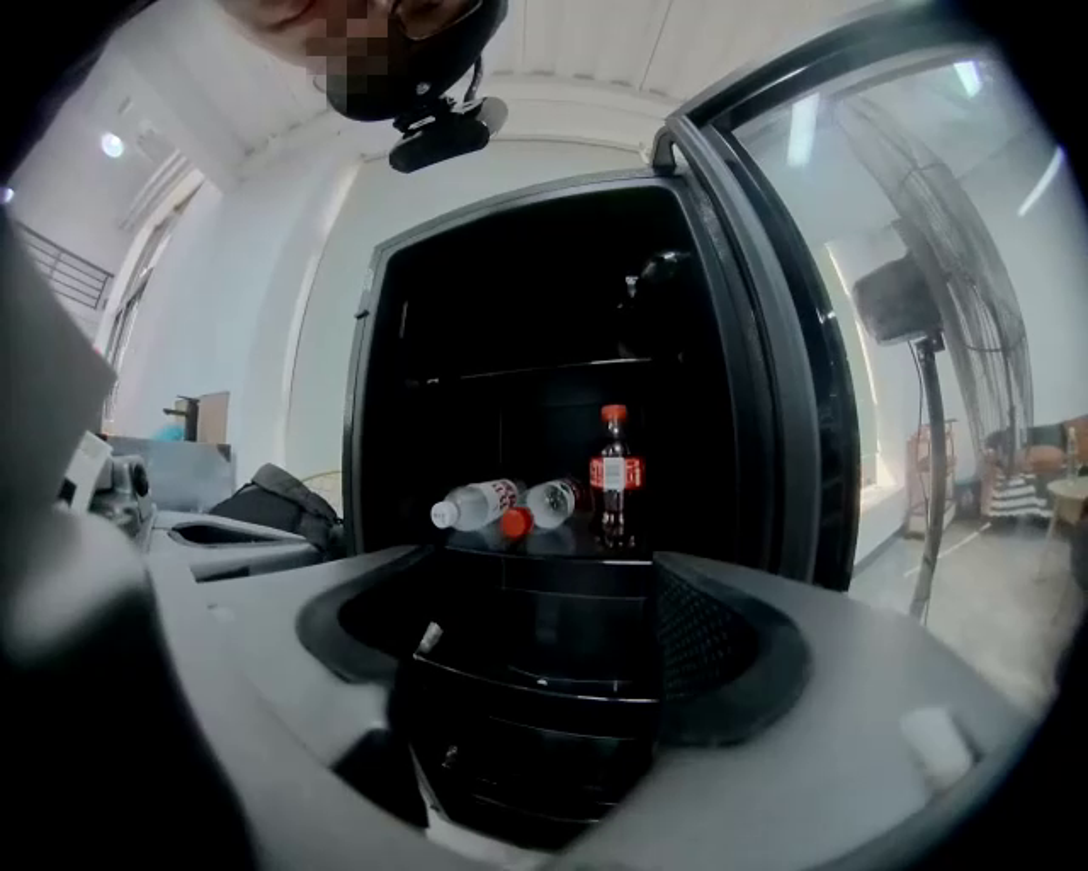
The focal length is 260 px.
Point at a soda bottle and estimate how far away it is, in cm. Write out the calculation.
Position in the image: (617, 473)
Edge pixels: (590, 476), (643, 476)
Span in pixels = 643 - 590 = 53 px
Actual span ≈ 5.7 cm
Distance = focal length × actual span / span in pixels = 260 × 5.7 / 53 = 28.0 cm
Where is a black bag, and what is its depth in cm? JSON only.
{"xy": [308, 516], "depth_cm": 43.7}
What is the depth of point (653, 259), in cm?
21.2
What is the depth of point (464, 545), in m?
0.282
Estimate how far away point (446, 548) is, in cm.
28.1
